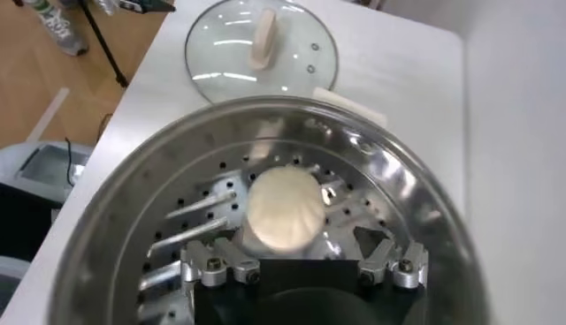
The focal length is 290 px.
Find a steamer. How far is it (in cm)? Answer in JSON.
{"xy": [119, 207], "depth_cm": 22.8}
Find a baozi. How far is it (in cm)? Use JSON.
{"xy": [283, 207], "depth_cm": 24.9}
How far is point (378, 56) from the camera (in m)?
0.582
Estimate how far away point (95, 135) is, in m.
1.252
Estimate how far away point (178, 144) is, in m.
0.248
